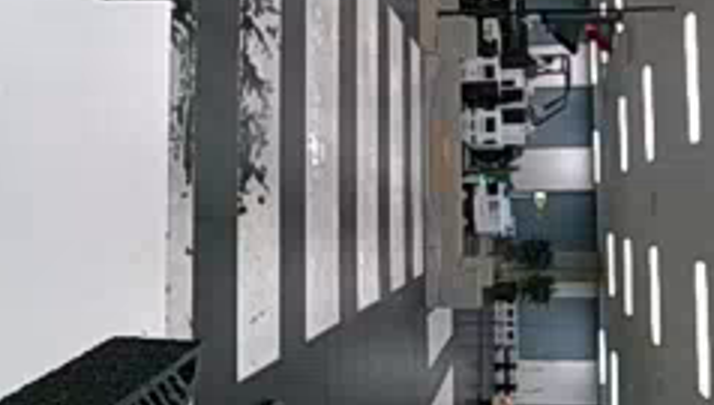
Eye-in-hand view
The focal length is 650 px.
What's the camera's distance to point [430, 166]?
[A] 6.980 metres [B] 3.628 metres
[A]

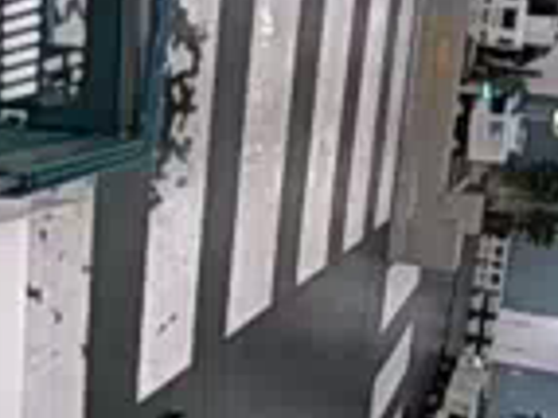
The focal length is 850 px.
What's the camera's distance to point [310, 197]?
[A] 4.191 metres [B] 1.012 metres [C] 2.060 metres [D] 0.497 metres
[A]

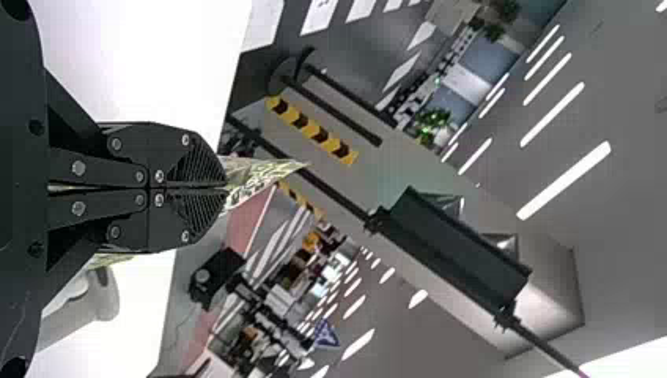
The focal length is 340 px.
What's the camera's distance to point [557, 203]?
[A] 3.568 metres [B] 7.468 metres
[A]

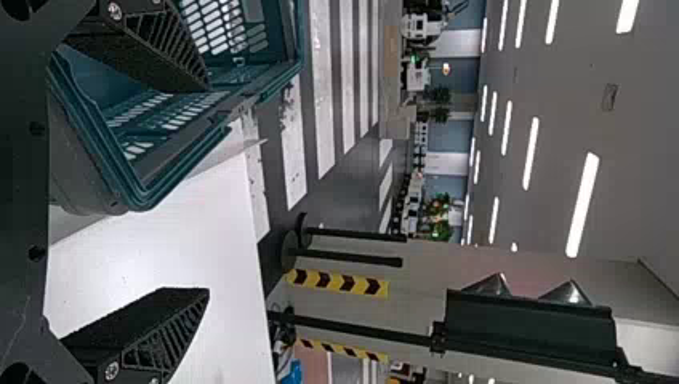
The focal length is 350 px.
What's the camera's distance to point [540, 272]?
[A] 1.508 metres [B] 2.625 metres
[B]

